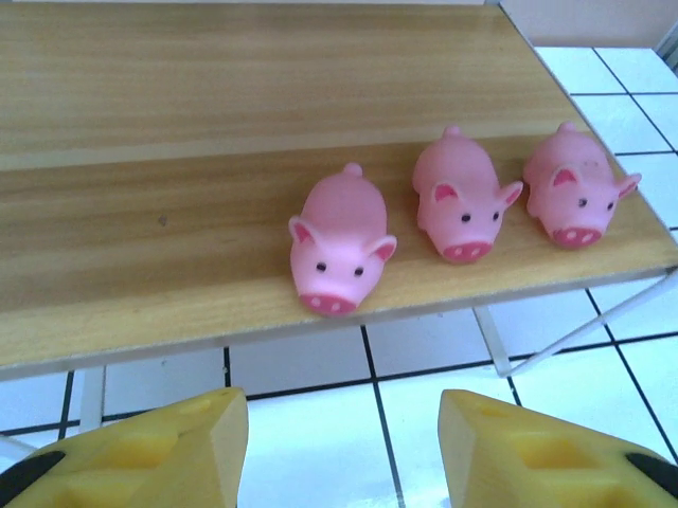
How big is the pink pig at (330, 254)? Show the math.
Actual size ≈ 4.4 cm
Opposite edges: (299, 297), (378, 190)
Size in pixels = √((378 − 299)² + (297 − 190)²) = 133 px
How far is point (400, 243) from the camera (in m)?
0.158
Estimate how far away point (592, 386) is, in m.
0.310
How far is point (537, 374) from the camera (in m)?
0.311
